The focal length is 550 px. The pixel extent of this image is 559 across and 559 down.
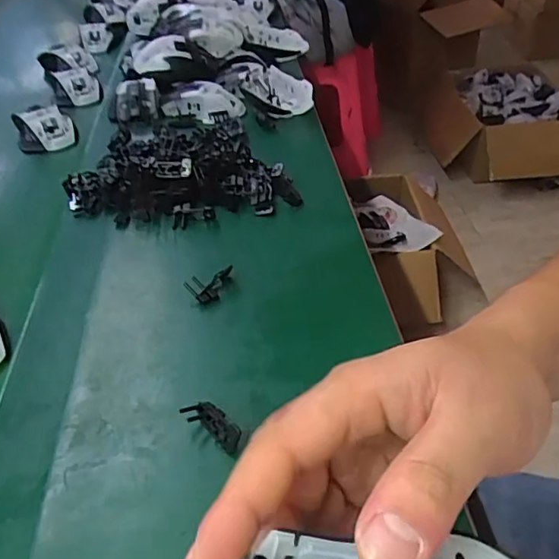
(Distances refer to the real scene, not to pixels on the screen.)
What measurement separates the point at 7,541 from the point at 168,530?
9.0cm

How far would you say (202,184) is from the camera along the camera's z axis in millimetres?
557

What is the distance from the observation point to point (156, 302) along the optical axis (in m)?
0.463

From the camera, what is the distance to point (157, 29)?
882 millimetres

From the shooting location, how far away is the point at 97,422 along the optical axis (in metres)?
0.374

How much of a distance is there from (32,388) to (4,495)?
0.082m

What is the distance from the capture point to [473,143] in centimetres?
164.7

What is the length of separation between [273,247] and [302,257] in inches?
1.22

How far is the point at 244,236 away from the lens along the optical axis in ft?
1.755

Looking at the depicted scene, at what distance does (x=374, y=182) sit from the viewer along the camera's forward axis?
1.497m

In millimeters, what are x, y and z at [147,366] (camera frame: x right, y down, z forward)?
(-97, 64, 408)

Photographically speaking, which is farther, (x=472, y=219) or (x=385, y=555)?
(x=472, y=219)

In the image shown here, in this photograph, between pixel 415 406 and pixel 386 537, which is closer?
pixel 386 537

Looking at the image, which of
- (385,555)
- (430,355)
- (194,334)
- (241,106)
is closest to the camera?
(385,555)

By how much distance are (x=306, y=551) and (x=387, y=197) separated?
4.442 ft

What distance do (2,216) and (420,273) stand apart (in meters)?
0.922

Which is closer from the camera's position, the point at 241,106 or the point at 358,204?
the point at 241,106

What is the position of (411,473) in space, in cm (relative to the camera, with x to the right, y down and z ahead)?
(4.2, 6.2, 17.7)

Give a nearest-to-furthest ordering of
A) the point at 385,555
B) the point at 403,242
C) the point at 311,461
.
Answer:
the point at 385,555 → the point at 311,461 → the point at 403,242

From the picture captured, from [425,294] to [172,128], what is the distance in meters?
0.802

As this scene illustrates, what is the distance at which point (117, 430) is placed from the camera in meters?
0.370

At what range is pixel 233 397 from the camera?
1.285 feet

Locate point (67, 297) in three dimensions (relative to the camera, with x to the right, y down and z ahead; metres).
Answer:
(-0.178, 0.015, 0.464)
